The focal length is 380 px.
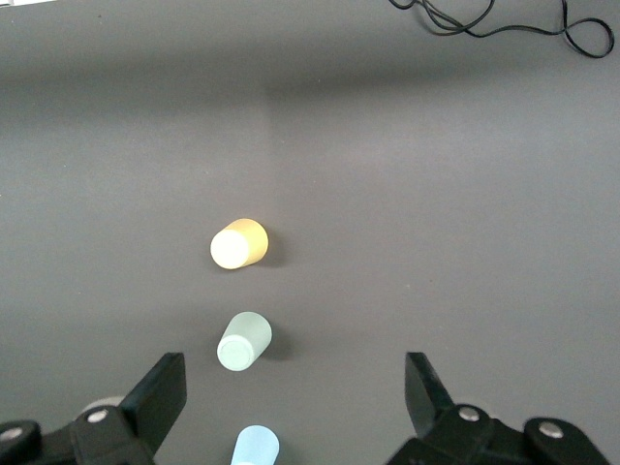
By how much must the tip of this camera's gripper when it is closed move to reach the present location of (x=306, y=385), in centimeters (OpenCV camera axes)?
(0.1, 20.1, 48.0)

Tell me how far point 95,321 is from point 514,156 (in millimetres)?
753

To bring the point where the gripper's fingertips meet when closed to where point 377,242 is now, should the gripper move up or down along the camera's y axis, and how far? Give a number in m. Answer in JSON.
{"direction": "up", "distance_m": 0.046}

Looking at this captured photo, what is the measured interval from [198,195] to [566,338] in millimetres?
644

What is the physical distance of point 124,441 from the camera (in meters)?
0.09

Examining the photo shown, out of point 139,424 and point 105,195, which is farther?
point 105,195

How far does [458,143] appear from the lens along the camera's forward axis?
0.58 metres

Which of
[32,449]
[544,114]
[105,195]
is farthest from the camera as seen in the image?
[105,195]

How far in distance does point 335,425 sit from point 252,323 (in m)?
0.24

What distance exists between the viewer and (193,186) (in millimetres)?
616

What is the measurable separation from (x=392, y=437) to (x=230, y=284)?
1.265ft

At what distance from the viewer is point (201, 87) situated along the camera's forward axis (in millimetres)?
596

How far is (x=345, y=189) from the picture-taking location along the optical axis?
23.58 inches

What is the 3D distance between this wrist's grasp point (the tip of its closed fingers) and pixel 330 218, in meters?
0.45

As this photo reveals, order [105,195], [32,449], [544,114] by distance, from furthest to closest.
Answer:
[105,195] → [544,114] → [32,449]

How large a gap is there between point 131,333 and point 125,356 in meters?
0.04

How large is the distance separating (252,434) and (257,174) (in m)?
0.44

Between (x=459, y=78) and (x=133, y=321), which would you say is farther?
(x=133, y=321)

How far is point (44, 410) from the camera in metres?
0.68

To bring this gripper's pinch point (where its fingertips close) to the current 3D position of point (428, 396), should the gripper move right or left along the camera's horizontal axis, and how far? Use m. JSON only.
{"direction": "right", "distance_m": 0.047}

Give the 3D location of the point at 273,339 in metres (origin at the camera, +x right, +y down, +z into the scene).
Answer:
(-0.066, 0.180, 0.638)

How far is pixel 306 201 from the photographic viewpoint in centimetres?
60.6

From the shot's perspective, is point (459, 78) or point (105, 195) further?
point (105, 195)

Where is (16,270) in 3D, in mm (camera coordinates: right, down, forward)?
(-523, 65, 656)

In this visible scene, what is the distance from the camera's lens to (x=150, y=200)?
62.4 cm

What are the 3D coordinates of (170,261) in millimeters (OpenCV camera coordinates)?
(-242, 46, 635)

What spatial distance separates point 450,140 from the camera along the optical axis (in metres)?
0.58
